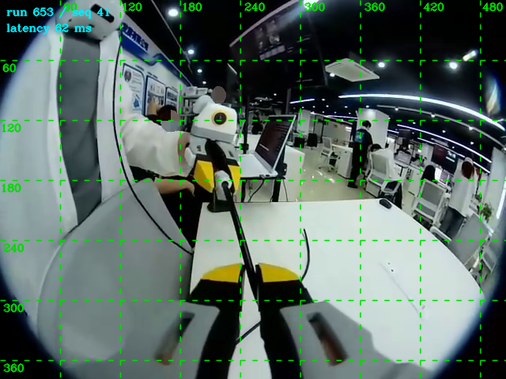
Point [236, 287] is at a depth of 76 millimetres.
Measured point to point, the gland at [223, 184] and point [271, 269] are 125 millimetres apart.
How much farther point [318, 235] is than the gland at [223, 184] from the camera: 348 millimetres.
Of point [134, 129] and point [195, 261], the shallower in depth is point [134, 129].
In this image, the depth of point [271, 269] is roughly 100 millimetres.
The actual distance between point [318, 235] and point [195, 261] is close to 417 millimetres.
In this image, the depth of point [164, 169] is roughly 340 millimetres.
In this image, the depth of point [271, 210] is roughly 691 millimetres.
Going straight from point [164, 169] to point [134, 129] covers 132 millimetres.
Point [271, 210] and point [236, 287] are 622 millimetres apart.
